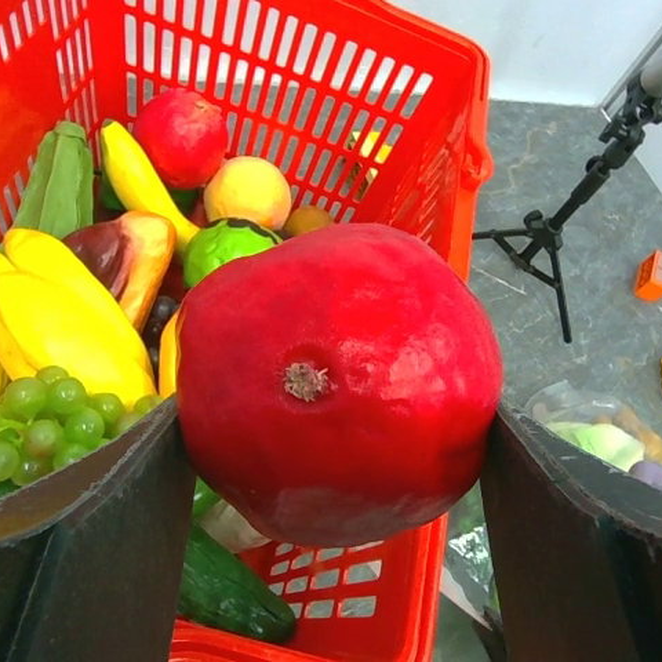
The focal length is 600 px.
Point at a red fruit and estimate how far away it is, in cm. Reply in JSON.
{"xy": [339, 378], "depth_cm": 10.2}
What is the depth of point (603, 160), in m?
0.563
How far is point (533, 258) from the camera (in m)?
0.713
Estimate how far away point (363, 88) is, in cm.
48.0
